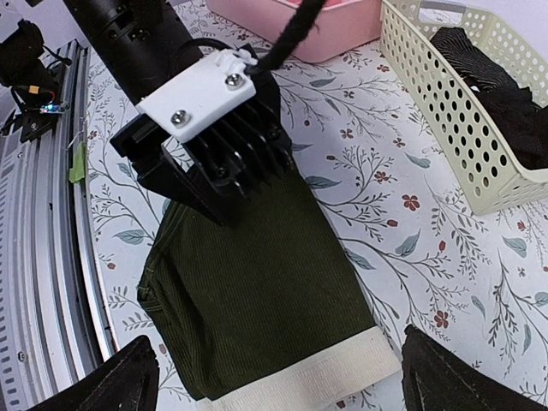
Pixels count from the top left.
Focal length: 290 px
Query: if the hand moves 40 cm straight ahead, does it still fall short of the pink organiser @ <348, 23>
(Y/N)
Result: N
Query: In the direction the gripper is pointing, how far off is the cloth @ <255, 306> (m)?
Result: ~0.087 m
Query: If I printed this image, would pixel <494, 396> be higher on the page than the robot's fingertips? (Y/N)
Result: N
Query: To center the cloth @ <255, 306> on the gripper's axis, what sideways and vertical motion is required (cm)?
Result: left by 1.5 cm; down by 6.3 cm
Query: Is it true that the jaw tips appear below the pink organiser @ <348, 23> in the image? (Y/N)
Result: Y
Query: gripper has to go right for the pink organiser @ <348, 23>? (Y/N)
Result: Y
